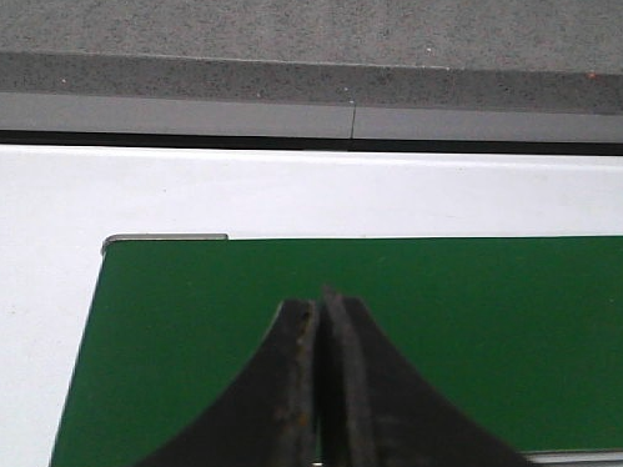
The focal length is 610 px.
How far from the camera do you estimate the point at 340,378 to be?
9.9cm

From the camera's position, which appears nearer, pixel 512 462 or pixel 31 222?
pixel 512 462

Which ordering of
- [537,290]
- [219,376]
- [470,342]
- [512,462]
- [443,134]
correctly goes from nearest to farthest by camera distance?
[512,462] < [219,376] < [470,342] < [537,290] < [443,134]

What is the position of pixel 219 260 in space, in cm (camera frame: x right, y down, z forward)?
(-5.9, 1.7, 39.0)

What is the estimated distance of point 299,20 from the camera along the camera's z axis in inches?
22.65

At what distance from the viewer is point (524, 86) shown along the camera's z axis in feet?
1.773

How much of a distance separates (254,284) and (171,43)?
0.263m

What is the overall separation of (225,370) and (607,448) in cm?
19.9

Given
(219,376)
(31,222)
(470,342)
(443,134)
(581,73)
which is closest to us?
(219,376)

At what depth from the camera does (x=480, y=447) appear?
7.0 cm

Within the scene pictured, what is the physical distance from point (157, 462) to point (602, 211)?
55.5cm

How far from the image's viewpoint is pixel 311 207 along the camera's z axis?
532 millimetres

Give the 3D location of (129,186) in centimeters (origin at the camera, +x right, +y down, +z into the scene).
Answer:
(-16.0, -4.1, 53.7)

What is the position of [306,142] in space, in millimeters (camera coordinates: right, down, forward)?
(-5, -88, 592)

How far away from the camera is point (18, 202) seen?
1.691ft

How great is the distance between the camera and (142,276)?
0.377m

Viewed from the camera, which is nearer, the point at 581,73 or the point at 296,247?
the point at 296,247

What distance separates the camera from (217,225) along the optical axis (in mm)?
509

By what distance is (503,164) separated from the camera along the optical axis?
58.9cm

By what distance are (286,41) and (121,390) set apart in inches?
13.52

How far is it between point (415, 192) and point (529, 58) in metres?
0.159

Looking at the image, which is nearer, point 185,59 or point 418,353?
point 418,353

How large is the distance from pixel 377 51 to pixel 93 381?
0.364 m
